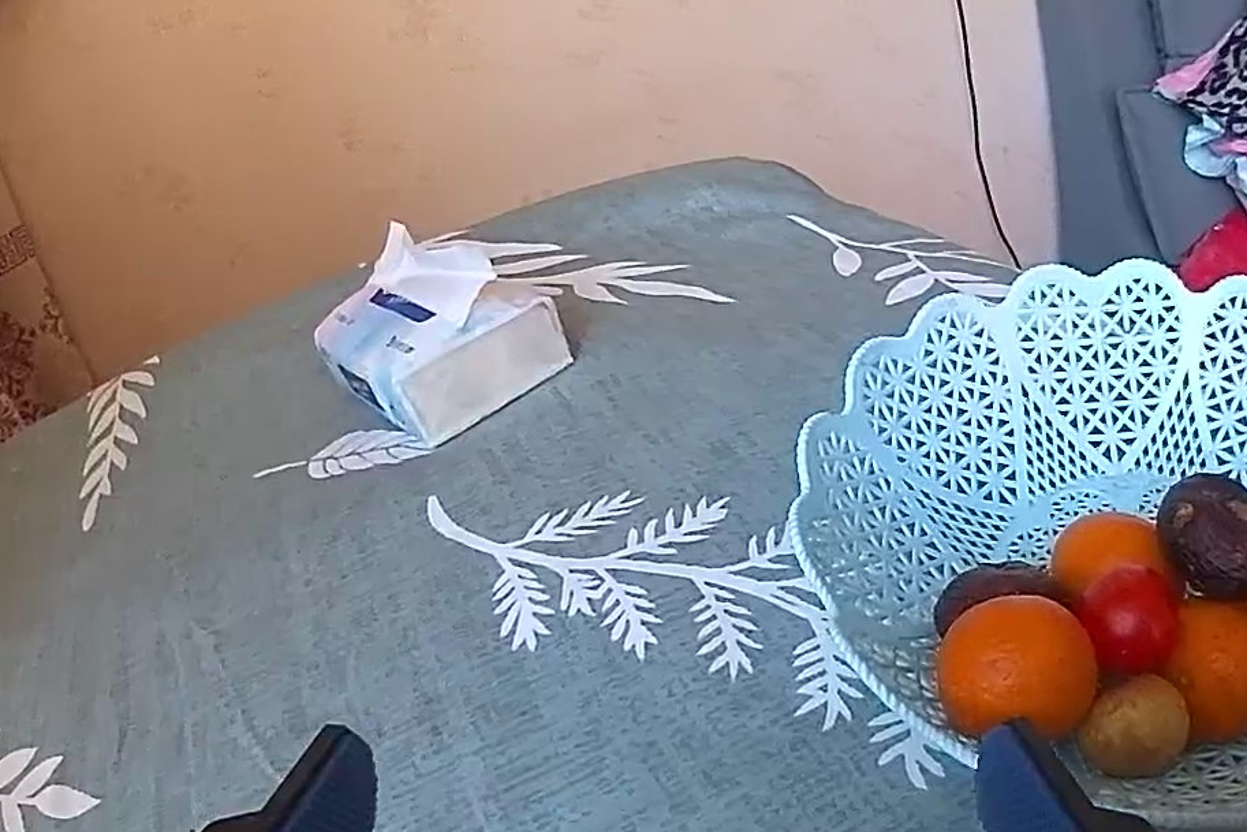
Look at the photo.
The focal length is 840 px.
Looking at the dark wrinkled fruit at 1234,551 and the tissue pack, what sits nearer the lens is the dark wrinkled fruit.
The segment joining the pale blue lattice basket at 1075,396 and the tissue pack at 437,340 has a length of 27.6 centimeters.
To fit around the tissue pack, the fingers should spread 8.4 centimeters.
